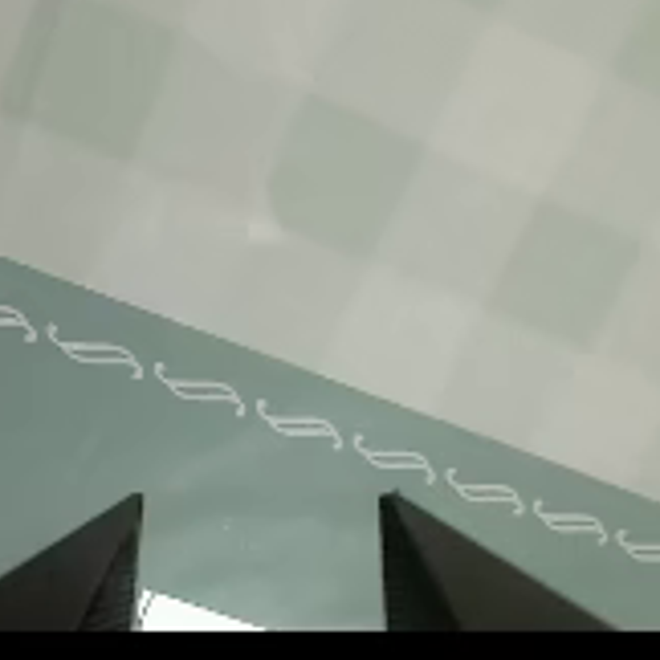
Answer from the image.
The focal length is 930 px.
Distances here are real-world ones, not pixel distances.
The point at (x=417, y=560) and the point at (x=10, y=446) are 7.0 inches apart.
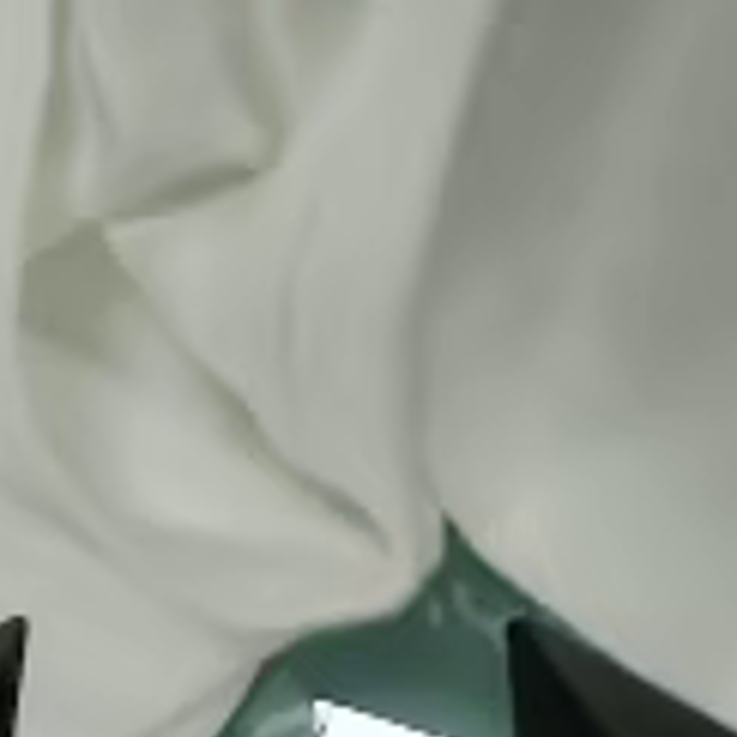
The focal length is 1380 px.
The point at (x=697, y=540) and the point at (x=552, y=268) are 1.6 inches apart.
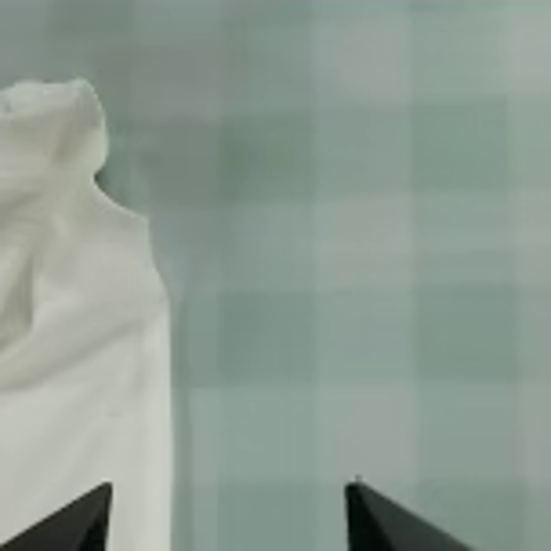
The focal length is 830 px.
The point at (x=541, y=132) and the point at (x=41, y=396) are 9.1 inches apart.
